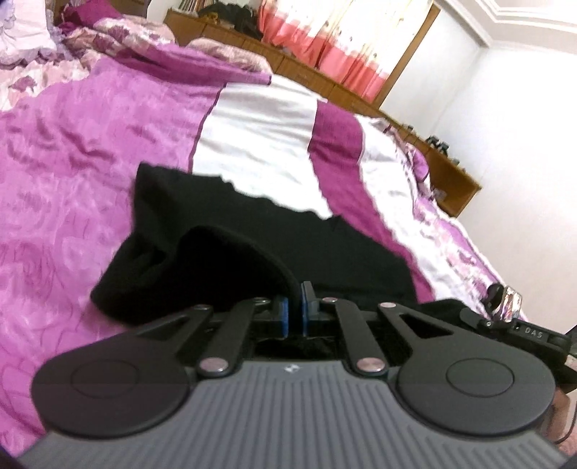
From where the picture was taken, the spot at pixel x=340, y=185 is about 69 cm away.
Comparing the spot at pixel x=82, y=136 and the rumpled floral quilt located at x=119, y=32, the smaller distance from the camera belongs to the spot at pixel x=82, y=136.
Looking through the camera, the spot at pixel x=436, y=170 is about 241 cm away.
Of the spot at pixel x=375, y=297 and the spot at pixel x=428, y=175, the one nearer the lens is the spot at pixel x=375, y=297.
